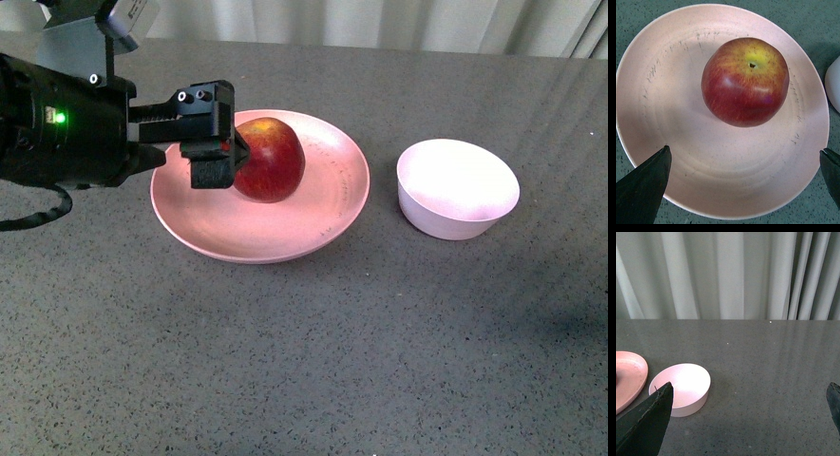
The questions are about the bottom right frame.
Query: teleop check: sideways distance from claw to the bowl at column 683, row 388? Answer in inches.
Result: left: 4.9
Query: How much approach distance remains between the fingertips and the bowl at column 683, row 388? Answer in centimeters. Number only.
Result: 23.7
